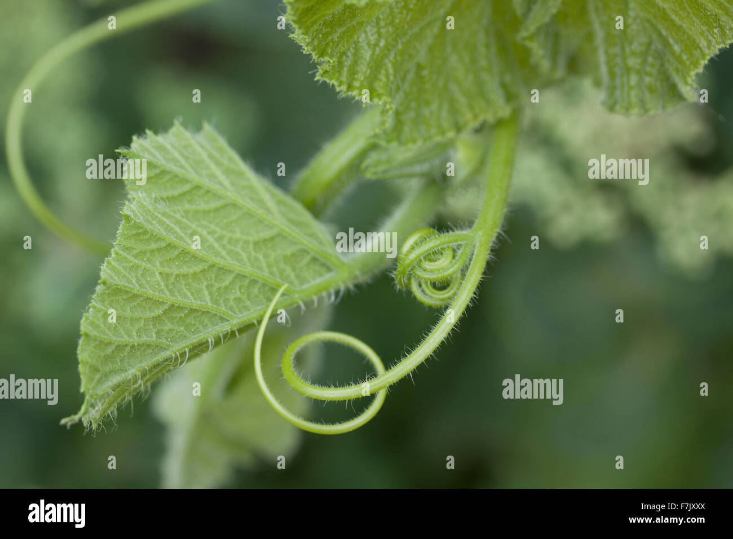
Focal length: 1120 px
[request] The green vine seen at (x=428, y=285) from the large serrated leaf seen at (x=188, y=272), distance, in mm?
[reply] 44 mm
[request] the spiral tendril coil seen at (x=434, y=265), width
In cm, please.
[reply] 1.4 cm
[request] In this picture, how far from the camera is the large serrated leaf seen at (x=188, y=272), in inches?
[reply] 8.1 in
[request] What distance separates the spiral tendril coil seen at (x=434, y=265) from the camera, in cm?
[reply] 20.5 cm
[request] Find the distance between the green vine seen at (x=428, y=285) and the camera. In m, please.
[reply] 0.206 m
